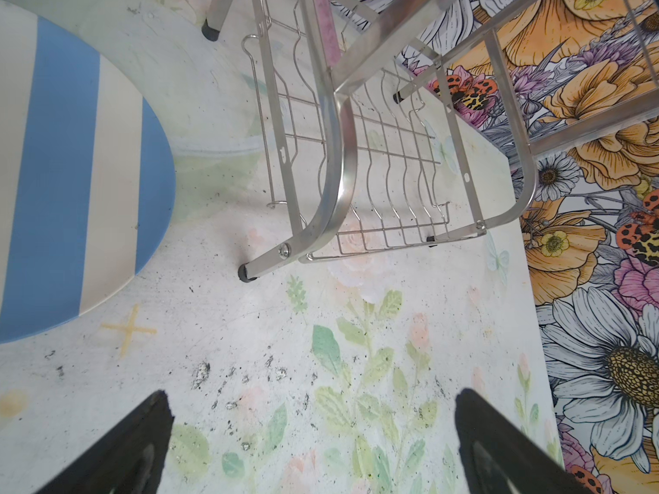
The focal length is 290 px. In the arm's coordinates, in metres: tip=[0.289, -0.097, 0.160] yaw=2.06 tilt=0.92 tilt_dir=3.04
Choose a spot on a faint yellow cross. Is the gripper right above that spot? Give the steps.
Faint yellow cross: at (128, 329)
Going straight down, the gripper lands at: (192, 362)
Error right in the image: about -0.044 m
Error up in the image: about 0.023 m
Image right, in the arm's axes = (cos(yaw), sin(yaw)) = (cos(2.06), sin(2.06)) = (-0.470, 0.883)
Image up, in the arm's axes = (-sin(yaw), cos(yaw)) = (-0.883, -0.470)
Move = error right * image right + error up * image up = -0.044 * (-0.470, 0.883) + 0.023 * (-0.883, -0.470) = (0.000, -0.050) m
New position = tip + move = (0.289, -0.097) + (0.000, -0.050) = (0.289, -0.147) m
Distance to move = sqrt(0.000^2 + (-0.050)^2) = 0.050 m
Lined up (within 0.02 m)? 0.050 >= 0.02, so no
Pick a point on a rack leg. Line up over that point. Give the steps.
Rack leg: at (211, 25)
Going straight down, the gripper lands at: (192, 362)
Error right in the image: about -0.012 m (measured in the arm's xy plane; from this camera angle, the point appears right of the landing spot)
Error up in the image: about 0.286 m
Image right, in the arm's axes = (cos(yaw), sin(yaw)) = (cos(2.06), sin(2.06)) = (-0.470, 0.883)
Image up, in the arm's axes = (-sin(yaw), cos(yaw)) = (-0.883, -0.470)
Move = error right * image right + error up * image up = -0.012 * (-0.470, 0.883) + 0.286 * (-0.883, -0.470) = (-0.247, -0.145) m
New position = tip + move = (0.289, -0.097) + (-0.247, -0.145) = (0.042, -0.242) m
Distance to move = sqrt((-0.247)^2 + (-0.145)^2) = 0.286 m
Lined up before moving (within 0.02 m)? 0.286 >= 0.02, so no
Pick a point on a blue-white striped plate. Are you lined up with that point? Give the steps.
Blue-white striped plate: at (45, 176)
Going straight down, the gripper lands at: (192, 362)
Error right in the image: about -0.103 m
Error up in the image: about 0.114 m
Image right, in the arm's axes = (cos(yaw), sin(yaw)) = (cos(2.06), sin(2.06)) = (-0.470, 0.883)
Image up, in the arm's axes = (-sin(yaw), cos(yaw)) = (-0.883, -0.470)
Move = error right * image right + error up * image up = -0.103 * (-0.470, 0.883) + 0.114 * (-0.883, -0.470) = (-0.052, -0.145) m
New position = tip + move = (0.289, -0.097) + (-0.052, -0.145) = (0.237, -0.242) m
Distance to move = sqrt((-0.052)^2 + (-0.145)^2) = 0.154 m
Lined up (within 0.02 m)? 0.154 >= 0.02, so no
